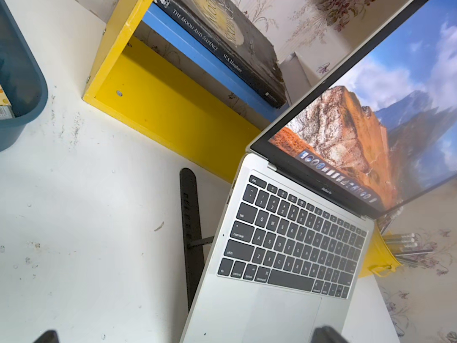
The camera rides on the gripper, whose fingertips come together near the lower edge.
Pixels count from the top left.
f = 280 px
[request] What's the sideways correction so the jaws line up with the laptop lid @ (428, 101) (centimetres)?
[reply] 22.4cm right
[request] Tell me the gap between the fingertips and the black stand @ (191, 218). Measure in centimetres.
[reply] 30.0cm
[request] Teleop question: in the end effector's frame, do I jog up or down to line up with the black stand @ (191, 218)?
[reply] down
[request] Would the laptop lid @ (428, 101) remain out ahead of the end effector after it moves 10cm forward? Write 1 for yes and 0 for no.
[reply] 1
